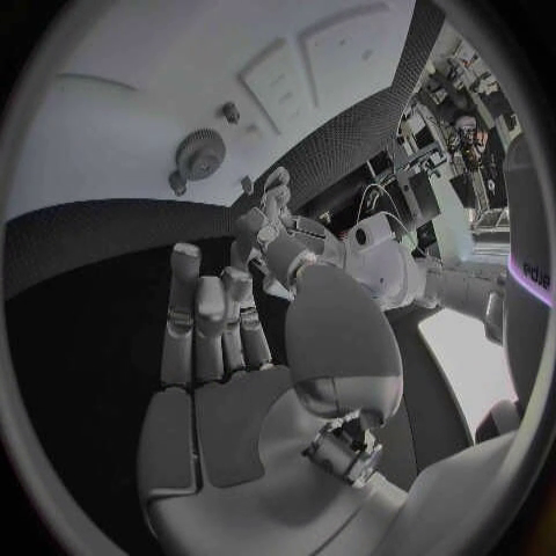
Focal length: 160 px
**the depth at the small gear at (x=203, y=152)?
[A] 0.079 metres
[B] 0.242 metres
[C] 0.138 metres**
[C] 0.138 metres

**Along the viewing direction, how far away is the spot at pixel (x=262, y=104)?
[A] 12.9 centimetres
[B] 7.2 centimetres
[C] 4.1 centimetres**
[A] 12.9 centimetres

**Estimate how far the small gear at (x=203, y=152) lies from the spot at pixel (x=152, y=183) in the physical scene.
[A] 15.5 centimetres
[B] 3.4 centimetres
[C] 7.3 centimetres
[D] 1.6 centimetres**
[C] 7.3 centimetres

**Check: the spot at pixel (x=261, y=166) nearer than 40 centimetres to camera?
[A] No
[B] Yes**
[B] Yes

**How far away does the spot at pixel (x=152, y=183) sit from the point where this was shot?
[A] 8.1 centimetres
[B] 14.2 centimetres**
[B] 14.2 centimetres

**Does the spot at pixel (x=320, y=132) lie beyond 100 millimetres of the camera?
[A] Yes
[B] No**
[A] Yes

